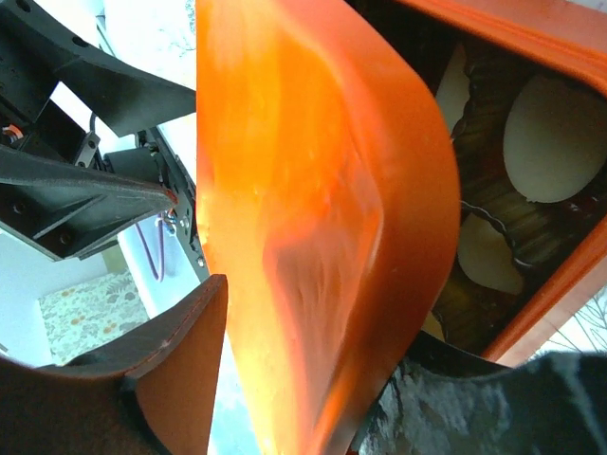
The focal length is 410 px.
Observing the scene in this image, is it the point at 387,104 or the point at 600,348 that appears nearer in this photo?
the point at 387,104

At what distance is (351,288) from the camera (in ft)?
0.273

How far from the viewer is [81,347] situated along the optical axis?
2011mm

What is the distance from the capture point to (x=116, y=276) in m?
2.339

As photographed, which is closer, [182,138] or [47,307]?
[182,138]

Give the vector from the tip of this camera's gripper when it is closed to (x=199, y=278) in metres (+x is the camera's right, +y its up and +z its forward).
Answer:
(-0.119, -0.042, 0.347)

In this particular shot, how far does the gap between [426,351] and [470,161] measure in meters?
0.098

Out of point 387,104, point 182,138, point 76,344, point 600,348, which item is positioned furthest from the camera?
point 76,344

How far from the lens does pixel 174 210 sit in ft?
1.627

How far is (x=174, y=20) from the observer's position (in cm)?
36.7

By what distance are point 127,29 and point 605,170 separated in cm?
53.1

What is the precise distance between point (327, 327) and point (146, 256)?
0.704 m

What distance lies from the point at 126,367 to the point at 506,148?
13.9 cm

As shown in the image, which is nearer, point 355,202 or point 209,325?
point 355,202

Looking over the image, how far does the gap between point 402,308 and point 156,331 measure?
0.053 meters

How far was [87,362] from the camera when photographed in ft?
0.222

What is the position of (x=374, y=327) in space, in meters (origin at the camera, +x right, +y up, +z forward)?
(0.014, -0.020, 0.081)

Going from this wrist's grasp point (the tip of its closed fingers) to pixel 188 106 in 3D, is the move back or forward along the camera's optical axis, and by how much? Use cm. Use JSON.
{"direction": "forward", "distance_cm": 11.3}

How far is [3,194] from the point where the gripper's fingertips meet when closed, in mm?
154

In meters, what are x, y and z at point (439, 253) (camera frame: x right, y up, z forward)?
(0.025, -0.005, 0.076)

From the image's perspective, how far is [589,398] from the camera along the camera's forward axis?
0.108ft

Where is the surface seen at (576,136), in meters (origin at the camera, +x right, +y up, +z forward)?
(0.083, 0.028, 0.129)

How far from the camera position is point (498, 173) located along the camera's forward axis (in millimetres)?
151

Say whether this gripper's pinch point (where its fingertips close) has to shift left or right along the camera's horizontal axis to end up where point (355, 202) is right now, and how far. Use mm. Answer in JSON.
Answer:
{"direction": "right", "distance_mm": 19}

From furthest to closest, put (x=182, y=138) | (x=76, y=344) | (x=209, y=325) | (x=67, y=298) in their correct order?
(x=67, y=298)
(x=76, y=344)
(x=182, y=138)
(x=209, y=325)

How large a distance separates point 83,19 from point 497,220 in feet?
2.202

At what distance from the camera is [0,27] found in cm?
22.0
